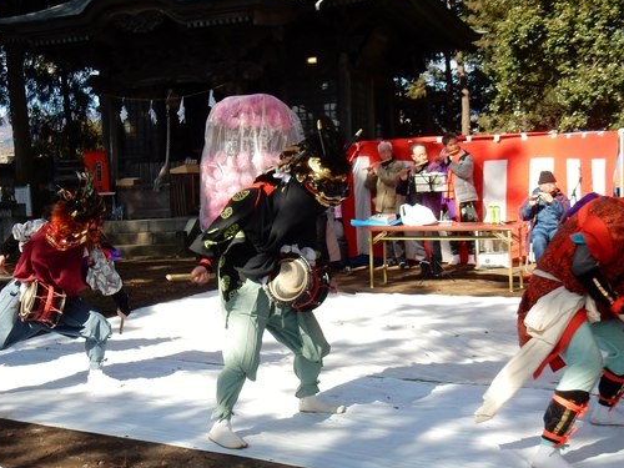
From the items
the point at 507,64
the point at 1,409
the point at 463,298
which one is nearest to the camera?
the point at 1,409

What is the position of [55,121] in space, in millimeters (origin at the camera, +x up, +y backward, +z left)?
(4146, -27629, 9469)

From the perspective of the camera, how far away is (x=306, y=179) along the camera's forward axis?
4.29 metres

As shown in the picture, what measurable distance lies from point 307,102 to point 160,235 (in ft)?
13.9

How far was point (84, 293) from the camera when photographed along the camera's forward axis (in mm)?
10107

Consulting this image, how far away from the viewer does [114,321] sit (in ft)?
26.5

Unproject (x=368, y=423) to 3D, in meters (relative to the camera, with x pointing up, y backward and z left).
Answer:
(-1.12, -4.54, -0.33)

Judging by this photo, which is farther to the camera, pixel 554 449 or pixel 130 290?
pixel 130 290

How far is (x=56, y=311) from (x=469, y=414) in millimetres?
2766

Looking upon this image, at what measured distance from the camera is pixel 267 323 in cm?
437

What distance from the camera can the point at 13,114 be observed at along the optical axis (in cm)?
2051

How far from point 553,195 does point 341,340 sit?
120 inches

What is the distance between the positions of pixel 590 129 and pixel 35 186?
47.9 ft

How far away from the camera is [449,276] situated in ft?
33.1

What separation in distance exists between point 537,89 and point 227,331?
52.9ft

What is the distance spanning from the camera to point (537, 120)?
20.8 m

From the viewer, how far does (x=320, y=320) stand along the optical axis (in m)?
7.60

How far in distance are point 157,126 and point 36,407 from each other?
12.3m

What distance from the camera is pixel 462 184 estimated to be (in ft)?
32.9

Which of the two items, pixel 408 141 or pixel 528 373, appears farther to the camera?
pixel 408 141

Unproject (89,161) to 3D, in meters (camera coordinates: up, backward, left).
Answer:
(1.66, -17.23, 5.11)

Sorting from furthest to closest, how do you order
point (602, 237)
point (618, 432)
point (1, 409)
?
point (1, 409), point (618, 432), point (602, 237)
